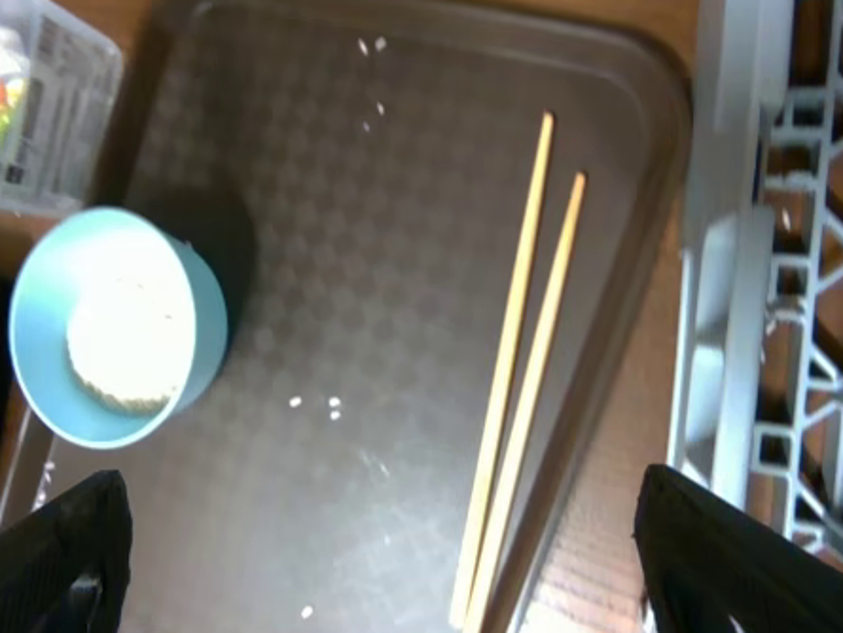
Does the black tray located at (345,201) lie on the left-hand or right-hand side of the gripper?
Left, judging by the image.
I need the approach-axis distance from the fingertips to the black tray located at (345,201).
23.6 centimeters more.
